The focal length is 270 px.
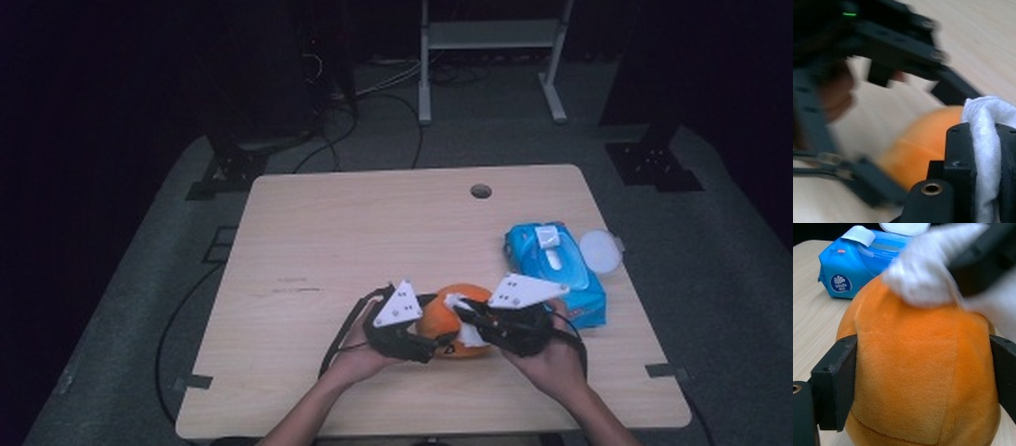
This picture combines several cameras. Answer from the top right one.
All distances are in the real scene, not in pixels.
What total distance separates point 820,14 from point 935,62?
65mm

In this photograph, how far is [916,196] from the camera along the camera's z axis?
2.59 inches

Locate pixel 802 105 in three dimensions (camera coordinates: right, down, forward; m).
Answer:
(-0.045, -0.003, 0.132)

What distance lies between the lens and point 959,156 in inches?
3.02

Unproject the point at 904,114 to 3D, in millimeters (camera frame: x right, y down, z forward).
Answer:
(1, 3, 307)

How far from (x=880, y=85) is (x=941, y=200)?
0.493 feet

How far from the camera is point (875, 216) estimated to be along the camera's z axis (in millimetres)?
225

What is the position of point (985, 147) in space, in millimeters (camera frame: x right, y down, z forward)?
(26, 12, 85)

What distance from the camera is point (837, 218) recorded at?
0.227 m

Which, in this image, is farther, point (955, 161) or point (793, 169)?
point (793, 169)

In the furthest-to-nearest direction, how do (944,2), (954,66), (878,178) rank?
(944,2) → (954,66) → (878,178)

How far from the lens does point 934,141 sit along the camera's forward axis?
11.6 centimetres

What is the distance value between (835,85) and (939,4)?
1.202ft

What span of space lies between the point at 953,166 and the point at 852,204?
183 mm

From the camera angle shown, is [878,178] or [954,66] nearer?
[878,178]

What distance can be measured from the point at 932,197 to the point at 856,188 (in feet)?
0.228

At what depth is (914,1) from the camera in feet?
1.649

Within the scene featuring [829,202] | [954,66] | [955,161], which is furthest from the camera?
[954,66]

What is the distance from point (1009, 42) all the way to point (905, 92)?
0.617 ft

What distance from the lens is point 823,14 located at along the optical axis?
0.156m

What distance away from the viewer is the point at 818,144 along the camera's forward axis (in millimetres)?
124

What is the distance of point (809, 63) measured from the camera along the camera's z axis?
154 millimetres
